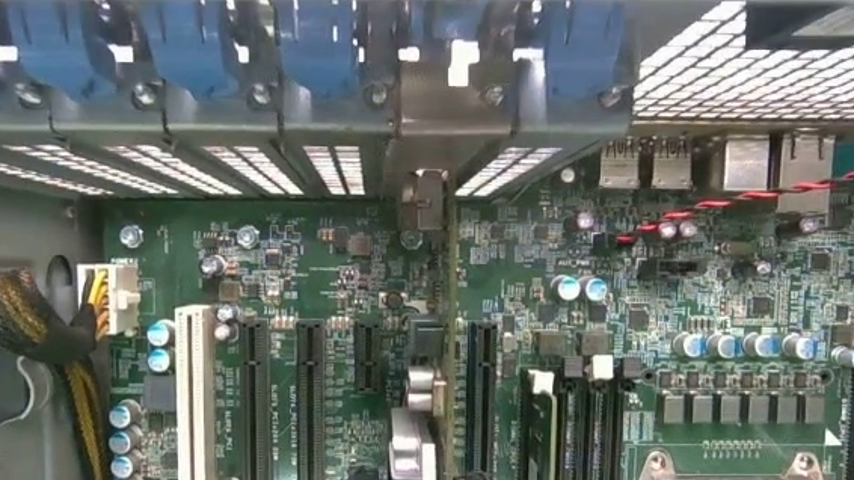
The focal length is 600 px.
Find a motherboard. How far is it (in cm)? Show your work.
Location: (646, 378)
Opposite edges: (114, 336), (851, 394)
Apparent span = √((851 − 114)² + (394 − 336)²) = 739 px
Physical span ≈ 27.3 cm
Distance = focal length × physical span ÷ apparent span = 600 × 27.3 ÷ 739 = 22.2 cm
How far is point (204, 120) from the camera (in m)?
0.104
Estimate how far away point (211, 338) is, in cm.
21.0
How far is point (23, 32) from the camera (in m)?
0.089
